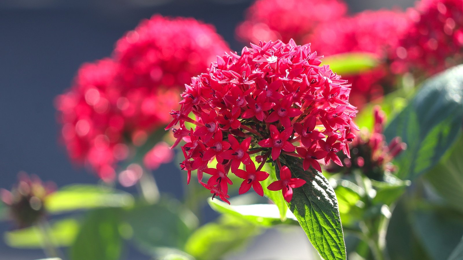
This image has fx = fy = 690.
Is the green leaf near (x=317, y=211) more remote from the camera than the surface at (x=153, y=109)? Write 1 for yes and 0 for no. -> 0
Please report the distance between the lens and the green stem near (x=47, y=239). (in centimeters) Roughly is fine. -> 42 centimeters
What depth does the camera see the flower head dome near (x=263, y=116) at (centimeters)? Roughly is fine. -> 26 centimeters
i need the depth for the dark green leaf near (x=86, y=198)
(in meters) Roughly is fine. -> 0.44 meters
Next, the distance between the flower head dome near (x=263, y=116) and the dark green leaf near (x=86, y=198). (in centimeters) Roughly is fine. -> 21 centimeters
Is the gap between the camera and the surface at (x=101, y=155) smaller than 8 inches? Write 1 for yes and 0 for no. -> 0
